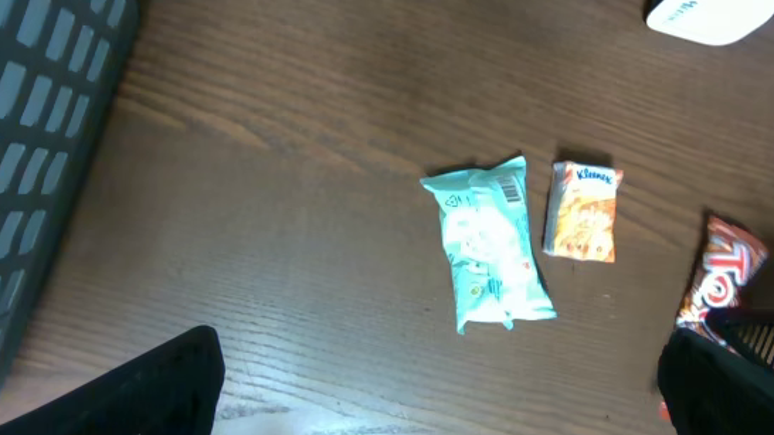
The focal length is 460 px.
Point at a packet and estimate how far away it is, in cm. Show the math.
Location: (481, 196)
Edge pixels: (473, 170), (509, 328)
Apparent size = sqrt((509 - 473)^2 + (328 - 170)^2) = 162 px
Real size: about 12.0 cm
Depth = focal length * real size / apparent size = 460 * 12.0 / 162 = 34.1 cm
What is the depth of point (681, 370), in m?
0.089
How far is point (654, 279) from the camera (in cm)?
39.3
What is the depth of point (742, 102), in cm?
41.7
